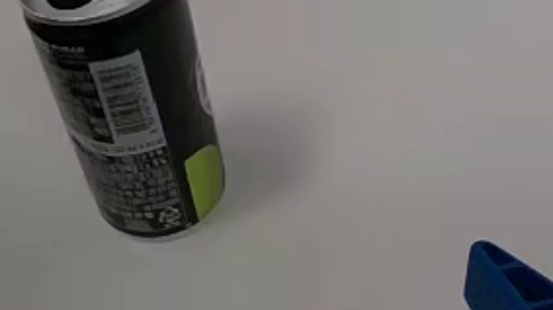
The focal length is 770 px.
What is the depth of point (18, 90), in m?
0.374
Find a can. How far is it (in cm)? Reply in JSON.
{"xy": [116, 36], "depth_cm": 22.6}
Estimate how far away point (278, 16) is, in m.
0.383
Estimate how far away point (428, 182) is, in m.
0.282
